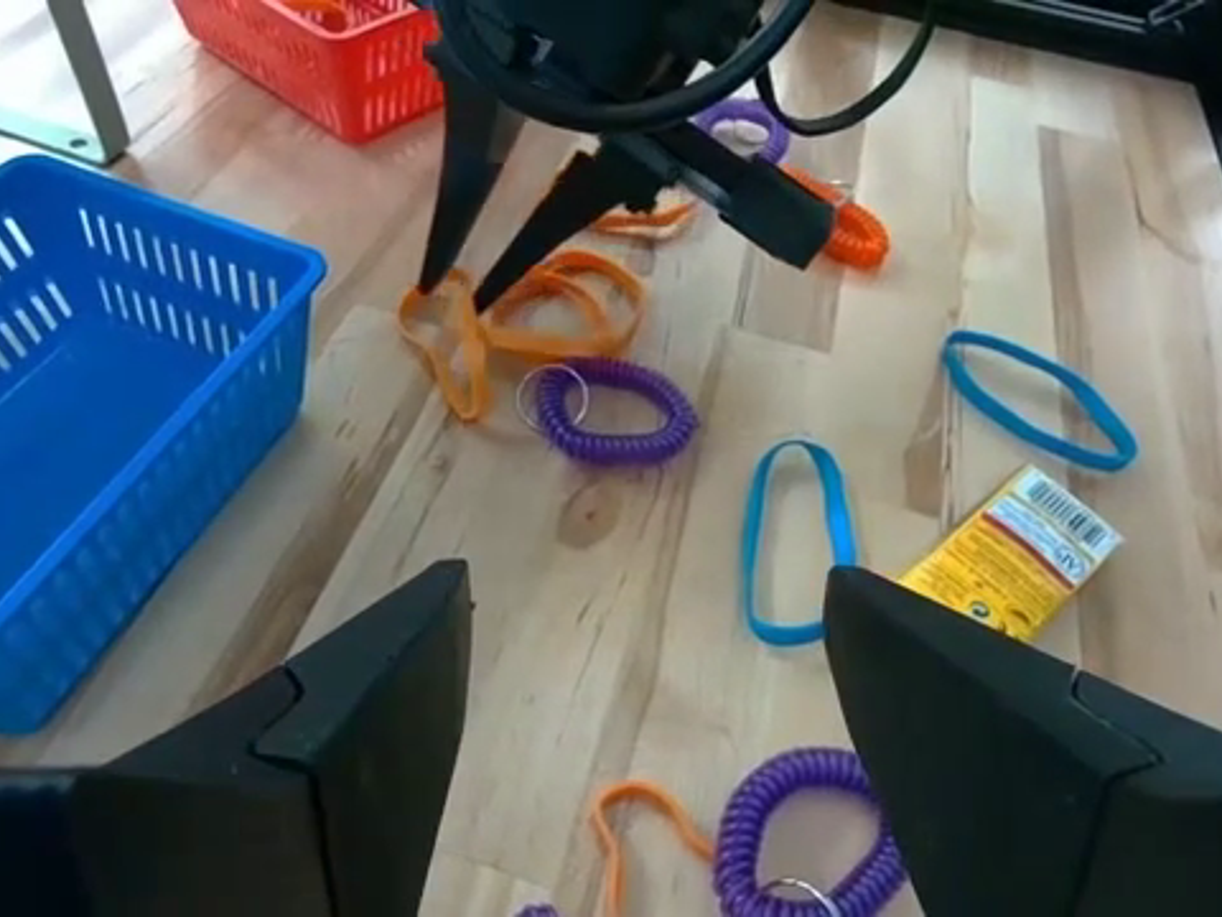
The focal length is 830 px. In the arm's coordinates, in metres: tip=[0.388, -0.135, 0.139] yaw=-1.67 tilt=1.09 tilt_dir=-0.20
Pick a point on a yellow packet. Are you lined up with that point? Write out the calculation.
Yellow packet: pixel (1027, 548)
Spot straight below the gripper: (524, 876)
Gap right in the picture: about 0.148 m
Gap up in the picture: about 0.091 m
Picture right, in the arm's axes = (cos(yaw), sin(yaw)) = (cos(-1.67), sin(-1.67)) = (-0.099, -0.995)
Picture up, in the arm's axes = (-sin(yaw), cos(yaw)) = (0.995, -0.099)
Move = gap right * picture right + gap up * picture up = 0.148 * (-0.099, -0.995) + 0.091 * (0.995, -0.099) = (0.076, -0.156) m
New position = tip + move = (0.388, -0.135) + (0.076, -0.156) = (0.464, -0.291) m
Distance to move = sqrt(0.076^2 + (-0.156)^2) = 0.174 m
Lined up (within 0.02 m)? 0.174 >= 0.02, so no
